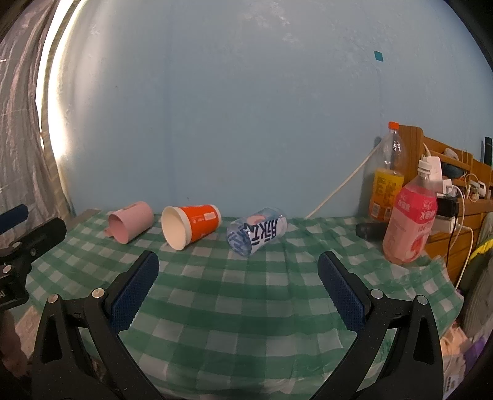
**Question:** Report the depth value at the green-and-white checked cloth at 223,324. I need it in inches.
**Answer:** about 8.0 inches

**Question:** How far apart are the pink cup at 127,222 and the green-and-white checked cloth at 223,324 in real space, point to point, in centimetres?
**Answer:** about 28.0 centimetres

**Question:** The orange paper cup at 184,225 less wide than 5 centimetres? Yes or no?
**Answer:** no

